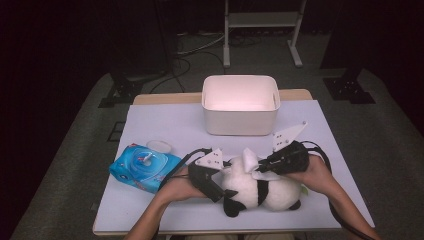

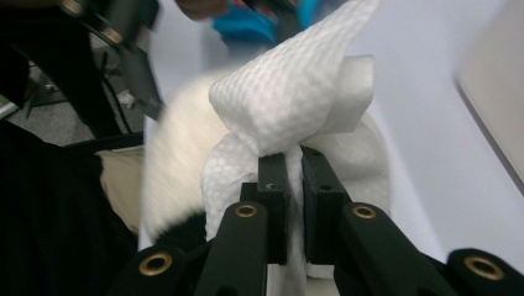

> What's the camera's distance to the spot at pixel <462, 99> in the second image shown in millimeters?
277
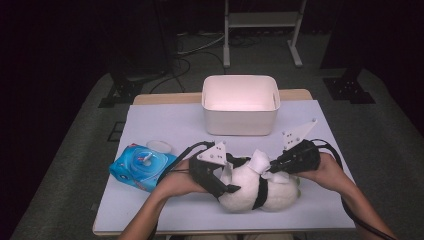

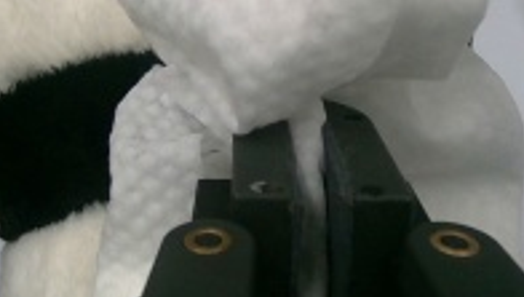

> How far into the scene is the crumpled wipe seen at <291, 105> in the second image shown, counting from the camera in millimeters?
83
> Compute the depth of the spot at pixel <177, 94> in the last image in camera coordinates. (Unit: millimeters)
102
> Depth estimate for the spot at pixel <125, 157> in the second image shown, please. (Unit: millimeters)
380
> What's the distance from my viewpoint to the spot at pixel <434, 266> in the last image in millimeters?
67
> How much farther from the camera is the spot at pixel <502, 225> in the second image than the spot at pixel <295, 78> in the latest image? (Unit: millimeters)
126
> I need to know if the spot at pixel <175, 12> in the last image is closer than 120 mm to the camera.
yes
